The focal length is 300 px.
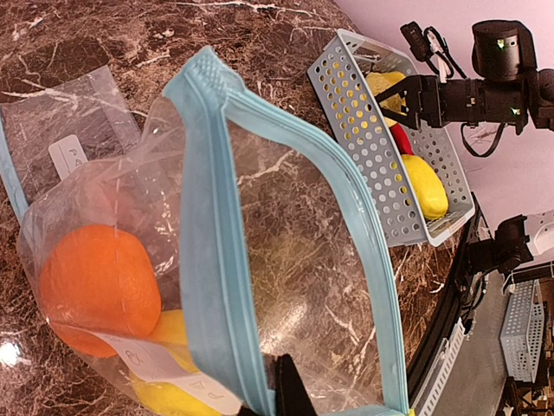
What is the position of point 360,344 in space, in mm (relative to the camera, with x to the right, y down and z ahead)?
(107, 158, 313)

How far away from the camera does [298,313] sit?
0.28 m

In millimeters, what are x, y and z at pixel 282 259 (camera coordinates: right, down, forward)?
(13, 51, 296)

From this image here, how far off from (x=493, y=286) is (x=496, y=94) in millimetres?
555

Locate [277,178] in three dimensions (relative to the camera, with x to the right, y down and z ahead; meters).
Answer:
(0.009, -0.033, 0.323)

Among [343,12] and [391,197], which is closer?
[391,197]

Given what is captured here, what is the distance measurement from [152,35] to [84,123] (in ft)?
0.45

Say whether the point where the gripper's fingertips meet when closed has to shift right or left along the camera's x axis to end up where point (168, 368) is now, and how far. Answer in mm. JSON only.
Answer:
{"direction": "left", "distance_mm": 57}

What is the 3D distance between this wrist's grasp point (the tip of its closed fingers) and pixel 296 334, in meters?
0.20

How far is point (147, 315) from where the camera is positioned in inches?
5.56

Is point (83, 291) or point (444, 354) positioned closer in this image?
point (83, 291)

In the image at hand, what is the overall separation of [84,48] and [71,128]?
0.318 ft

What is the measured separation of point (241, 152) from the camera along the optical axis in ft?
1.00

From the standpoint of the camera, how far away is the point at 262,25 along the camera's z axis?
379mm

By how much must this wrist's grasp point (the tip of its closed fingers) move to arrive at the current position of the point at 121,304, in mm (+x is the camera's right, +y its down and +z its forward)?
(-80, -4, 44)

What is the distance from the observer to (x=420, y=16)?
0.50 metres

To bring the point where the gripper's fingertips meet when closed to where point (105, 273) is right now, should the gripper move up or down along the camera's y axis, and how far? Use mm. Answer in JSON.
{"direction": "up", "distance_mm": 20}

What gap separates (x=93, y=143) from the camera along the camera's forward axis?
0.22 m

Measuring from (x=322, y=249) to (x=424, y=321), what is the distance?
0.23 m

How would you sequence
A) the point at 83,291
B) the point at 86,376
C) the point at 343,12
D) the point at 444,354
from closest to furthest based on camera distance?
1. the point at 83,291
2. the point at 86,376
3. the point at 444,354
4. the point at 343,12

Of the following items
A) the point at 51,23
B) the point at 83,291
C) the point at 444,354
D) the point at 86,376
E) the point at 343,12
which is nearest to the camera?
the point at 83,291

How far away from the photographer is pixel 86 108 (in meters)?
0.22

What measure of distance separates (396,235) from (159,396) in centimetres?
29.7

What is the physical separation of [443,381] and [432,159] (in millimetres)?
381

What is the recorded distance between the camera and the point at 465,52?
484 mm

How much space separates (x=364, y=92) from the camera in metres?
0.32

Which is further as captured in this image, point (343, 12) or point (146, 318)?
point (343, 12)
